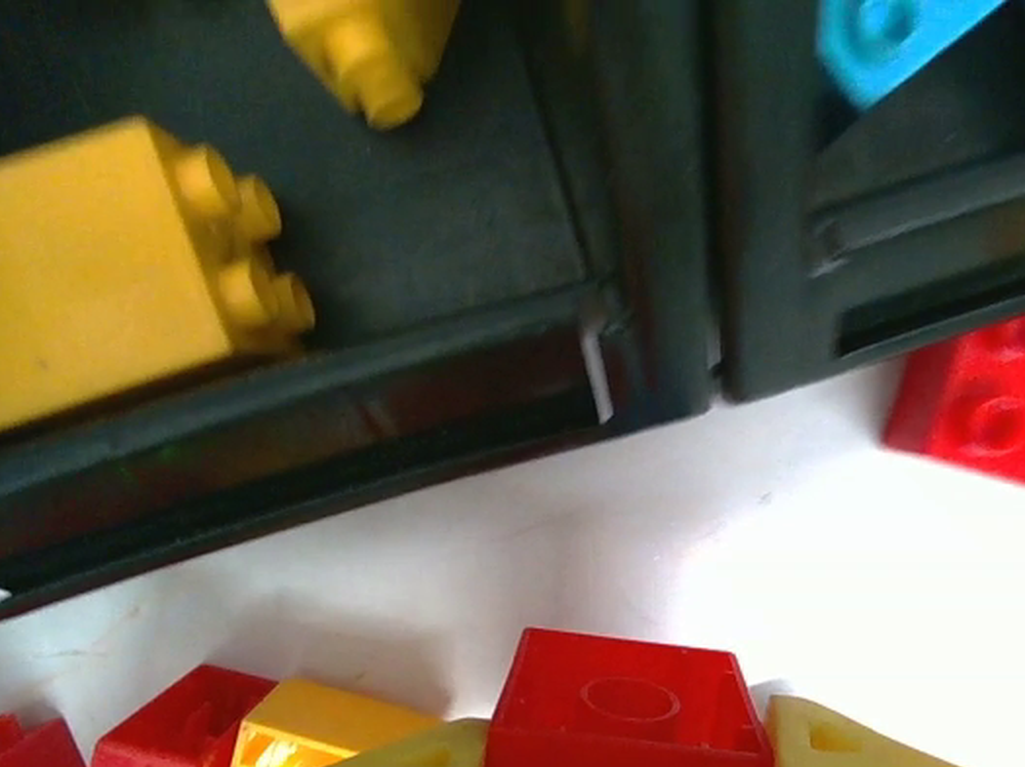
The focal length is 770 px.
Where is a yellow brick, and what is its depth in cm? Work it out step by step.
Location: (127, 274)
Edge pixels: (83, 136), (150, 381)
Span in pixels = √((150 − 83)² + (381 − 136)²) = 254 px
Actual span ≈ 3.3 cm
Depth = focal length × actual span ÷ span in pixels = 770 × 3.3 ÷ 254 = 10.0 cm
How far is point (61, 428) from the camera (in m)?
0.106
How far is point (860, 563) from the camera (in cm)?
14.5
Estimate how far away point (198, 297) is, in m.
0.102
